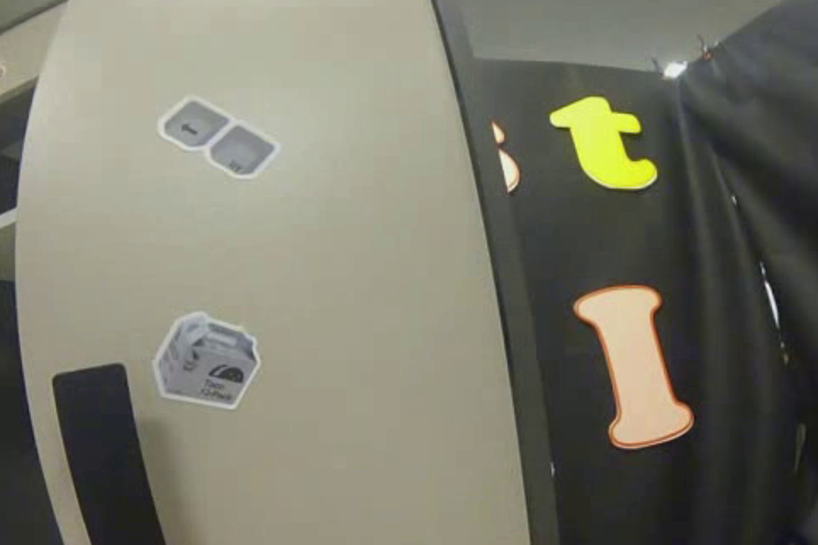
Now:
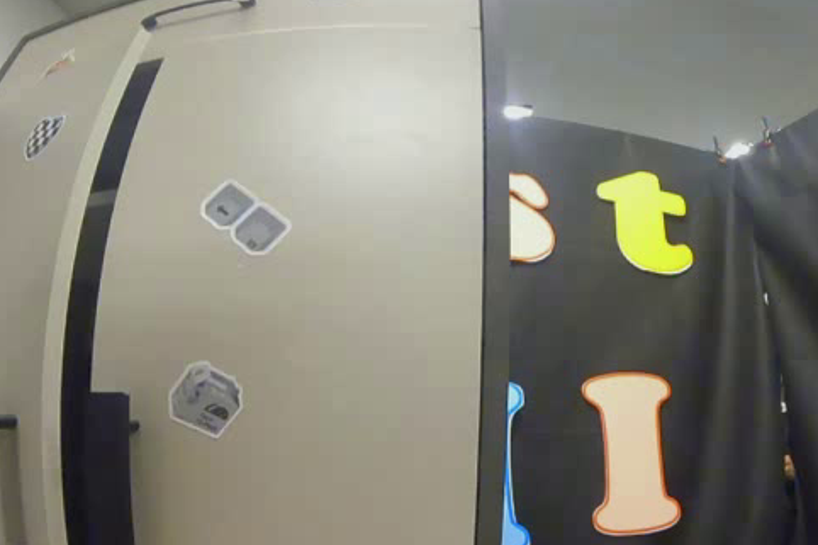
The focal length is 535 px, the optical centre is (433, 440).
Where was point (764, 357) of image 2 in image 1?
[744, 258]
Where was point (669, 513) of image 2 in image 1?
[682, 419]
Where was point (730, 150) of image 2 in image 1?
[669, 68]
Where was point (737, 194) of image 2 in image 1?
[687, 107]
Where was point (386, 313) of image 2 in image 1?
[386, 246]
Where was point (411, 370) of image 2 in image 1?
[423, 298]
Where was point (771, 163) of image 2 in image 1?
[714, 76]
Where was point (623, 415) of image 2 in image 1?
[619, 328]
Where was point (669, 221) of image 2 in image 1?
[626, 139]
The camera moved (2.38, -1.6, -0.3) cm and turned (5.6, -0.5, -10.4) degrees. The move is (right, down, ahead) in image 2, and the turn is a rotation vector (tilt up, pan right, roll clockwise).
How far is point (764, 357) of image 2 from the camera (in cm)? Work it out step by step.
In image 1: (744, 258)
Lens distortion: too large to triangulate
Estimated depth ≈ 89.0 cm
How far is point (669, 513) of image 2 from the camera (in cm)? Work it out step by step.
In image 1: (682, 419)
Lens distortion: too large to triangulate
Estimated depth ≈ 88.2 cm
